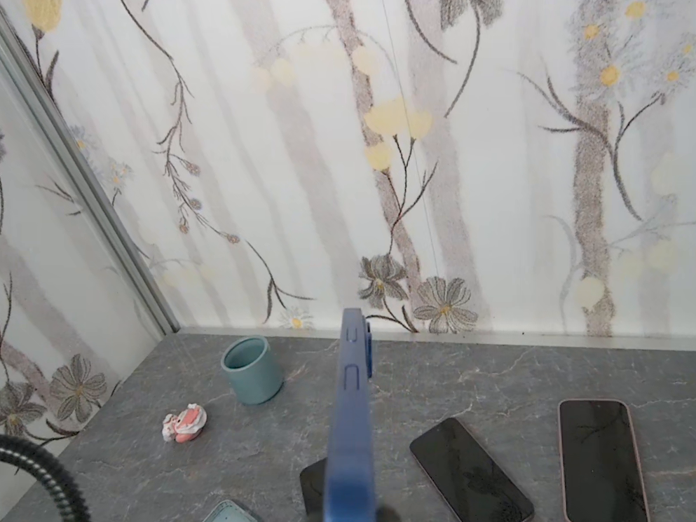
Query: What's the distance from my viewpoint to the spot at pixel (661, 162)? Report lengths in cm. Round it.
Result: Roughly 54 cm.
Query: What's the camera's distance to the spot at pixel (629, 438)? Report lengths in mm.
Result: Roughly 505 mm.
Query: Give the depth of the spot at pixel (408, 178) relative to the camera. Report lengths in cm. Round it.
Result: Roughly 66 cm.
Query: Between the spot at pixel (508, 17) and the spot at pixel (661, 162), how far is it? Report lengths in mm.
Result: Roughly 232 mm.
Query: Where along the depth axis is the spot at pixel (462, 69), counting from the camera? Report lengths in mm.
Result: Roughly 566 mm.
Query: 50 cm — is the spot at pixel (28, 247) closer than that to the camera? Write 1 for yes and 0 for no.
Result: 0
